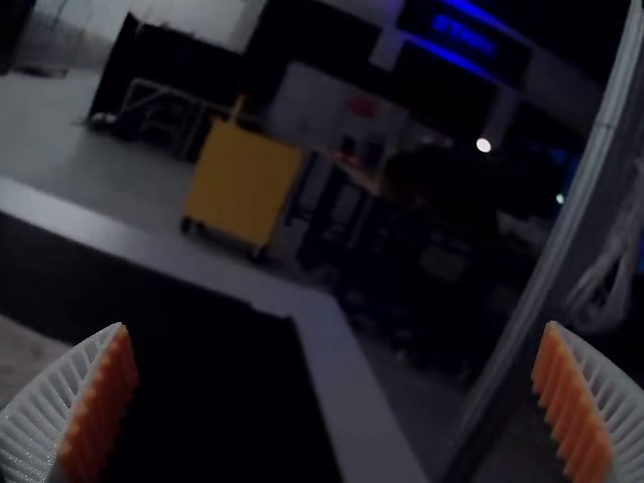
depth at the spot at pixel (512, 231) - 348 cm
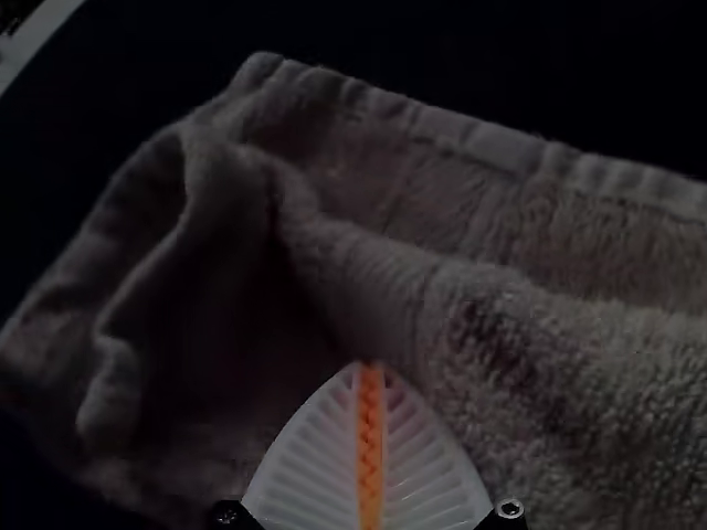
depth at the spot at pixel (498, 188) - 15 cm
